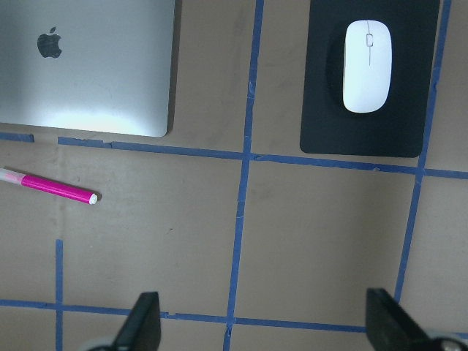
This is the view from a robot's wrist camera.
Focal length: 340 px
Can you tell whether the mouse is broader than 9.5 centimeters? Yes or no? no
The mouse — real length? Looks like 11.4 centimeters.
Measure the notebook at pixel [88, 66] to the pen at pixel [47, 185], straight line. ~16.5 centimeters
